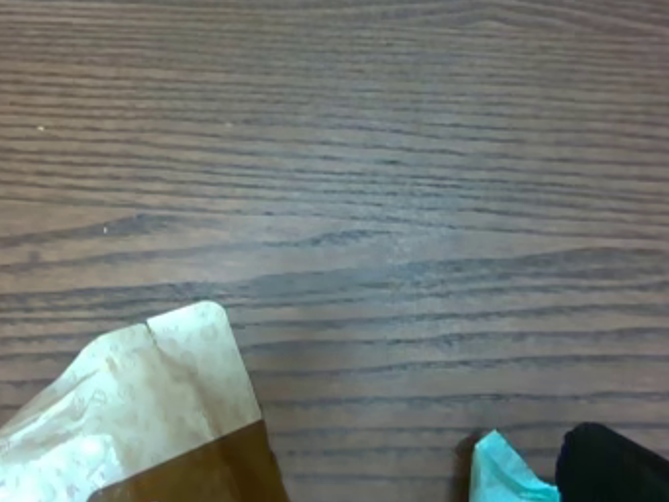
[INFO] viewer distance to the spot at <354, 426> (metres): 0.22
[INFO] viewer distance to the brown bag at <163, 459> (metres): 0.19
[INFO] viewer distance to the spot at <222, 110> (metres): 0.23
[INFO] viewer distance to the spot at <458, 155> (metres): 0.23
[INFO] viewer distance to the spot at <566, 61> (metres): 0.24
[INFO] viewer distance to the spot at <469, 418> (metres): 0.22
